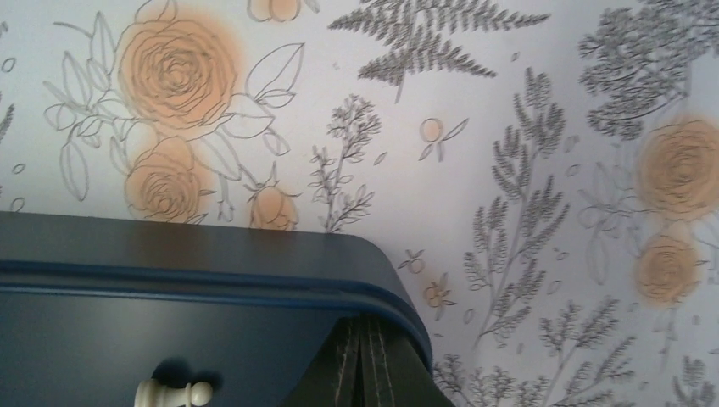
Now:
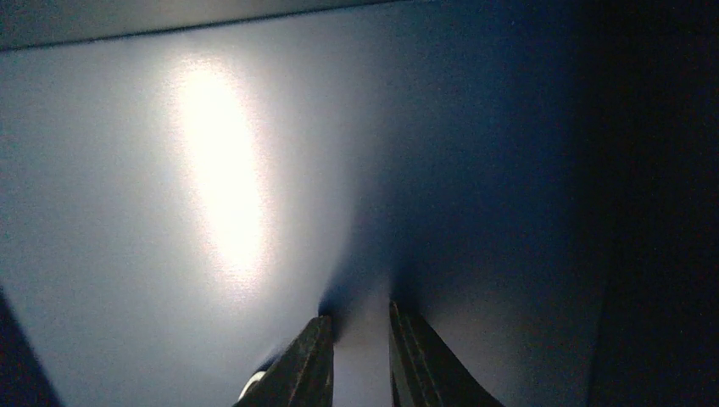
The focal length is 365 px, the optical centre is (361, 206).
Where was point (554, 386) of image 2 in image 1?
out of view
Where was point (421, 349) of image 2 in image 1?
on the gripper
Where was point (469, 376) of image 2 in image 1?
on the gripper
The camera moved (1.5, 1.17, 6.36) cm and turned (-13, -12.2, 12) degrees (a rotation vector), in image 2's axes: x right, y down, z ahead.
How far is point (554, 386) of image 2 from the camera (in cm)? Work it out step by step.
Same point in image 1: out of view, so can't triangulate
Depth ≈ 9.8 cm
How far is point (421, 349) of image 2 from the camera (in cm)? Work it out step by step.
Same point in image 1: it moves with the camera, so can't triangulate
Depth ≈ 7.2 cm
